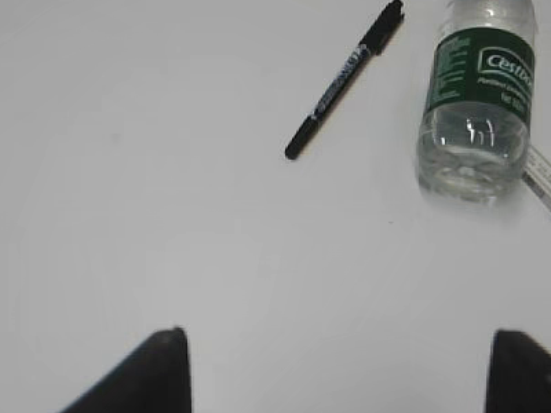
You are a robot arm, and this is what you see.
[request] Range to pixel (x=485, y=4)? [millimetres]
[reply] Approximately 385mm.
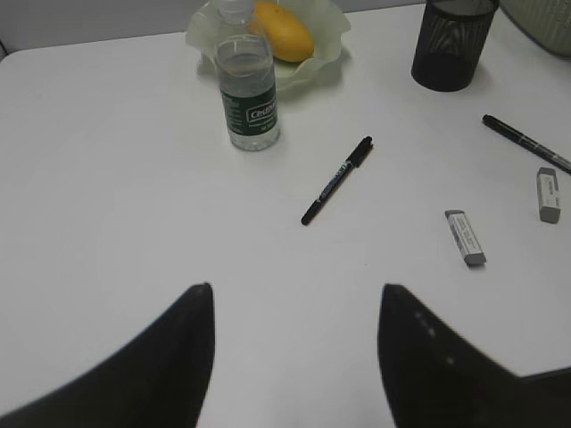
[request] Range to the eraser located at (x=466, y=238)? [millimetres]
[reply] Approximately 410mm.
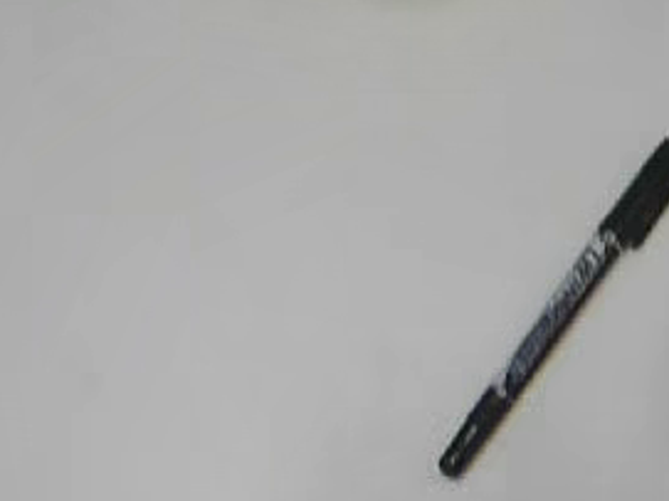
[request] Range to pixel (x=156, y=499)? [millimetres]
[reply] Approximately 360mm.
